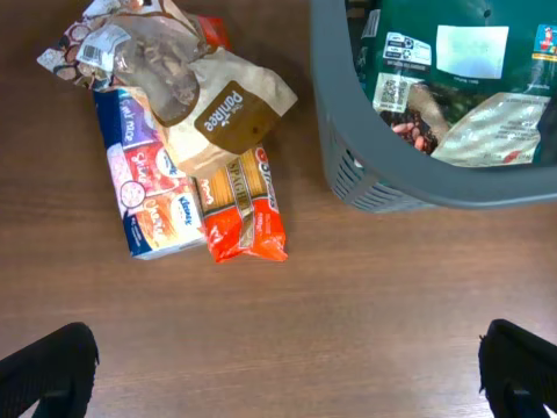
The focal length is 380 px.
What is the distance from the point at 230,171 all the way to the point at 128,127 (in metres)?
0.112

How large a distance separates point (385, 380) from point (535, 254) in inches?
9.15

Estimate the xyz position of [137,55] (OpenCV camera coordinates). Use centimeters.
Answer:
(-14.0, -15.4, 38.4)

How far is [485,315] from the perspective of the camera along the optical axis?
16.32 inches

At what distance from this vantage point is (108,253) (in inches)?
16.66

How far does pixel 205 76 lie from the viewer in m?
0.389

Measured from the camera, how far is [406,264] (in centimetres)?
42.5

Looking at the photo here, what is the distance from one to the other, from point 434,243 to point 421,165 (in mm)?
306

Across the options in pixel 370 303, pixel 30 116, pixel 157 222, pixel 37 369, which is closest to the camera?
pixel 37 369

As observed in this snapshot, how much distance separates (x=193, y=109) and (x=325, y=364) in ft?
0.979

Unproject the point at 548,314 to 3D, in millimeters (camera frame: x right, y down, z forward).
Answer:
(314, 122, 415)

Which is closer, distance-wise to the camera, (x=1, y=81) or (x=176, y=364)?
(x=176, y=364)

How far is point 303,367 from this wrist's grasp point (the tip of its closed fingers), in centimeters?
33.7

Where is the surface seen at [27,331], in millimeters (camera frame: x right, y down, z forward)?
(-262, 128, 406)

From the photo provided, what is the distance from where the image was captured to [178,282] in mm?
418

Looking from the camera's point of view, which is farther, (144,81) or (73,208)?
(73,208)

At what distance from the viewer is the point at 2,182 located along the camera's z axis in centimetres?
43.7

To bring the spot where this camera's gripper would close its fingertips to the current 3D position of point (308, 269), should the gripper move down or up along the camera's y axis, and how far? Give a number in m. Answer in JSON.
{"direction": "down", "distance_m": 0.034}

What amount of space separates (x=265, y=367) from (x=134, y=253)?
7.09 inches

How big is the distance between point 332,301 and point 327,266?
3.9 centimetres

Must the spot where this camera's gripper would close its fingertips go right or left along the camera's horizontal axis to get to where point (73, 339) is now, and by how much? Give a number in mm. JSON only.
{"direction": "left", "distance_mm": 51}

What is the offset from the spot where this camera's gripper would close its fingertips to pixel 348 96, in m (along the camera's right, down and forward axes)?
(0.025, -0.081, 0.061)

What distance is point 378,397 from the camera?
0.397m

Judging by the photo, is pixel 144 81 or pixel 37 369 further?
pixel 144 81

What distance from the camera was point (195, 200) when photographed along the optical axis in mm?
388

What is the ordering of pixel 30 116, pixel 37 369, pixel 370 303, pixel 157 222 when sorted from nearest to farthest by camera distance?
pixel 37 369 < pixel 157 222 < pixel 370 303 < pixel 30 116

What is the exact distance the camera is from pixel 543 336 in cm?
41.0
